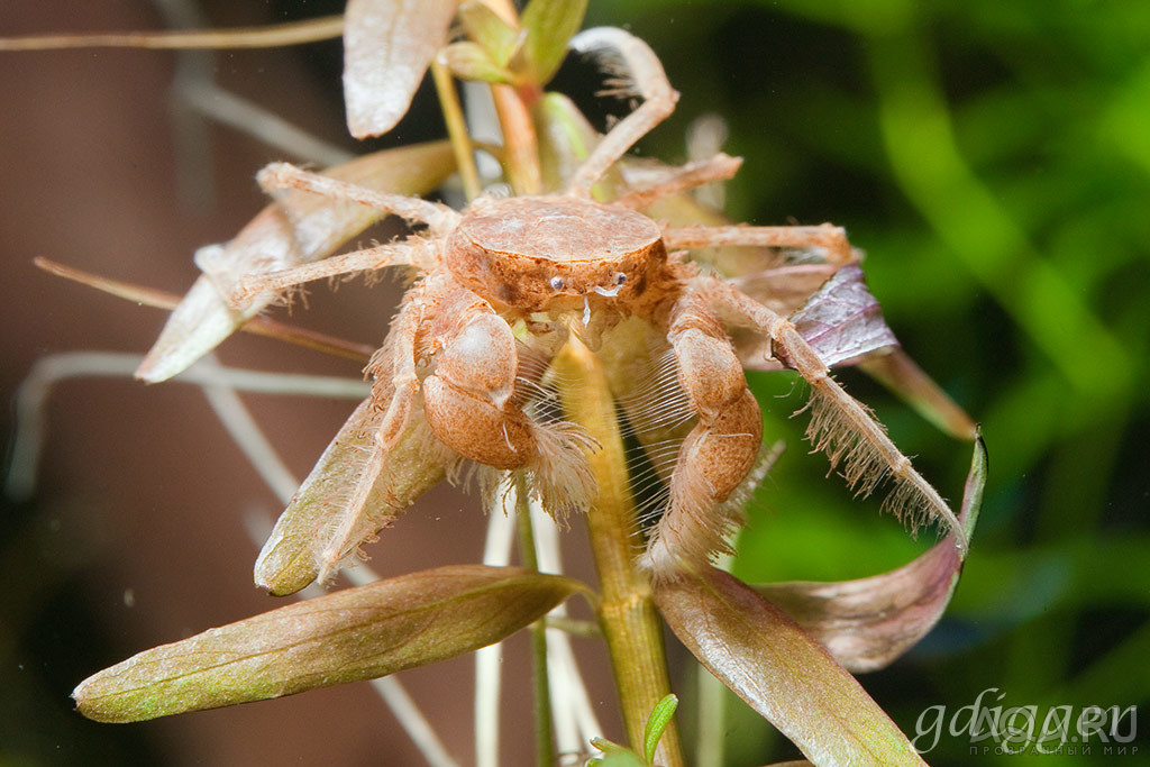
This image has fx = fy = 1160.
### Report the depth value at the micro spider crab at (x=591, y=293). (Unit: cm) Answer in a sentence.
In this image, the depth of the micro spider crab at (x=591, y=293) is roughly 3.6 cm.

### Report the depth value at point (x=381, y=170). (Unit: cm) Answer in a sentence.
In this image, the depth of point (x=381, y=170) is roughly 4.4 cm.

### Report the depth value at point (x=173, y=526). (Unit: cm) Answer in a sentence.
In this image, the depth of point (x=173, y=526) is roughly 5.1 cm.

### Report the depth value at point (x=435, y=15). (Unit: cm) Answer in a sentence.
In this image, the depth of point (x=435, y=15) is roughly 4.2 cm.

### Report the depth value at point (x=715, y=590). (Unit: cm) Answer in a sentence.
In this image, the depth of point (x=715, y=590) is roughly 3.6 cm.

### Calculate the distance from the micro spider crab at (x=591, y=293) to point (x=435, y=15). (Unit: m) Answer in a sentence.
Taking depth into account, the micro spider crab at (x=591, y=293) and point (x=435, y=15) are 0.014 m apart.

